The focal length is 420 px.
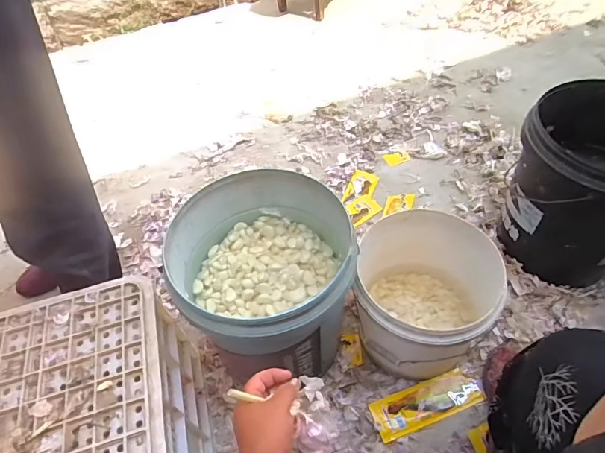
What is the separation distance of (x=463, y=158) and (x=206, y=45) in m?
1.333

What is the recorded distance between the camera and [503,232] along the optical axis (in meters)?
1.012

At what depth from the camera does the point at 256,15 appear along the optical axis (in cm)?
211.1

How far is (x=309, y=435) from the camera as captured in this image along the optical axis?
446 millimetres

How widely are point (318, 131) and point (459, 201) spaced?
0.516m

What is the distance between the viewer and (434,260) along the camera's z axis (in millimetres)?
868

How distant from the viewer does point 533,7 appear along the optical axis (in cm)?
205.3

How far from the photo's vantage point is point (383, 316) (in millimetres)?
676

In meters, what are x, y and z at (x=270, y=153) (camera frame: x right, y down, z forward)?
(-0.102, -0.235, 1.344)

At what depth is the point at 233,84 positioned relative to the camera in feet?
5.495

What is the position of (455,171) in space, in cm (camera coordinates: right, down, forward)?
(46.4, -16.6, 126.1)

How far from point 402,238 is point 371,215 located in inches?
11.88

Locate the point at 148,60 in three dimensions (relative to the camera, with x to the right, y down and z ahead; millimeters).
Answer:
(-679, -734, 1869)

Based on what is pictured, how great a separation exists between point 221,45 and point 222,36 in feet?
0.254

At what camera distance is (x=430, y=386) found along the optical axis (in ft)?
2.712

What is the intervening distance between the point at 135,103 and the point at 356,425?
1316 mm

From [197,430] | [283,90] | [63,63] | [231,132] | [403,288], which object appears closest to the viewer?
[197,430]

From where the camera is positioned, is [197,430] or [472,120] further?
[472,120]

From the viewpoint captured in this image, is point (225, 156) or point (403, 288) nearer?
point (403, 288)

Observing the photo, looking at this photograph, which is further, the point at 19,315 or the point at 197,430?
the point at 197,430

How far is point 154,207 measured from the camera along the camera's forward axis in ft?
3.941

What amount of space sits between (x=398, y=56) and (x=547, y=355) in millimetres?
1565

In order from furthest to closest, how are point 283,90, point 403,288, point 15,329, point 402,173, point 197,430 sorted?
1. point 283,90
2. point 402,173
3. point 403,288
4. point 197,430
5. point 15,329
